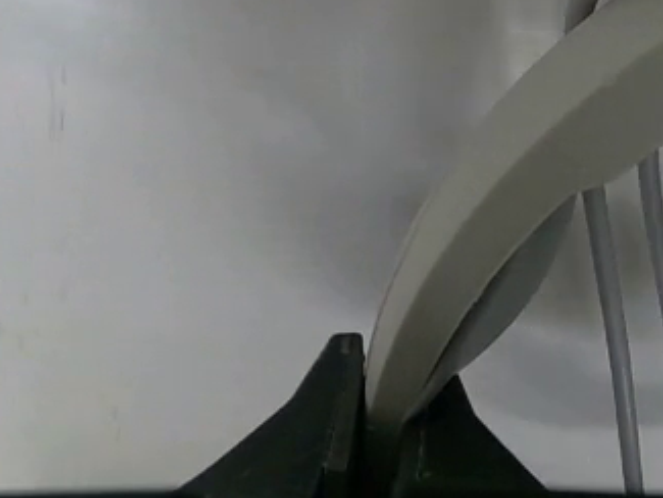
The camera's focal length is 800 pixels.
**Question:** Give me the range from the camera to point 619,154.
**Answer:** 8.1 centimetres

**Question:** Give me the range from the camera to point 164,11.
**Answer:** 15.3 centimetres

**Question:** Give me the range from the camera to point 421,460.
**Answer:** 8.7 centimetres

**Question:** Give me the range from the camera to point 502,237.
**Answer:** 8.7 centimetres

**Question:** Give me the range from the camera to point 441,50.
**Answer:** 16.0 centimetres

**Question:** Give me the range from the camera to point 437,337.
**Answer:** 9.4 centimetres

